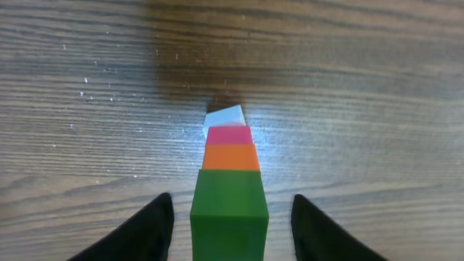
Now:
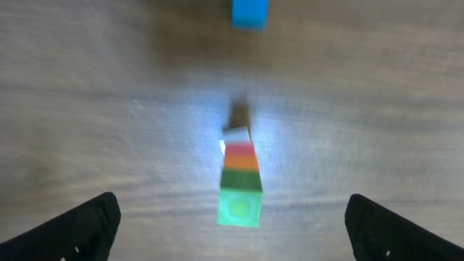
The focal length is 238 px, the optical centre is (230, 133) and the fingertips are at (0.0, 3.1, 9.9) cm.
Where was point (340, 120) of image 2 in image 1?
[366, 88]
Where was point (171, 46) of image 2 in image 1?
out of view
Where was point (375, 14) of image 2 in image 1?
out of view
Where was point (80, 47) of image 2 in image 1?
out of view
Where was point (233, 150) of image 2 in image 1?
[222, 139]
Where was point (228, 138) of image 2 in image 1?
[215, 123]
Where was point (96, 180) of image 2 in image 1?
[47, 184]
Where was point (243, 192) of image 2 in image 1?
[235, 218]
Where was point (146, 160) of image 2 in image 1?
[111, 157]
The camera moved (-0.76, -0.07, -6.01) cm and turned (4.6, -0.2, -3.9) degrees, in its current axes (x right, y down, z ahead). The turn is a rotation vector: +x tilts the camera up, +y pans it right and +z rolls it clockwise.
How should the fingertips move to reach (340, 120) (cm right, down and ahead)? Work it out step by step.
Match in image 1: (366, 88)
Lens distortion: small
Without the rotation = (366, 88) rotated by (-4.6, 0.2, 3.9) degrees = (368, 117)
Shift in x = 368 - 340 = 28 px
Pixels from centre = 368 - 230 = 138 px
Depth = (focal length * move right - pixels from centre * move ahead) / shift = (238 * (-0.76) - 138 * (-6.01)) / 28 = (-180.88 - (-829.38)) / 28 = 648.5 / 28 = 23.2 cm
Right of the camera = (x - centre x) * depth / focal length = (340 - 230) * 23.2 / 238 = 10.7 cm
Down from the camera = (y - centre y) * depth / focal length = (120 - 133) * 23.2 / 238 = -1.3 cm
From the fingertips = (right, down, depth) - fingertips = (10.7, -1.3, 23.2) - (0.0, 3.1, 9.9) = (10.7, -4.4, 13.3) cm
Between the fingers? no
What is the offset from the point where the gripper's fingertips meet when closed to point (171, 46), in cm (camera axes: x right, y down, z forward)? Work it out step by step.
Match in image 1: out of view, so can't triangulate
Estimated depth ~ 20.5 cm
Right of the camera = (x - centre x) * depth / focal length = (171 - 230) * 20.5 / 238 = -5.1 cm
Down from the camera = (y - centre y) * depth / focal length = (46 - 133) * 20.5 / 238 = -7.5 cm
From the fingertips = (right, down, depth) - fingertips = (-5.1, -7.5, 20.5) - (0.0, 3.1, 9.9) = (-5.1, -10.6, 10.6) cm
Between the fingers? no
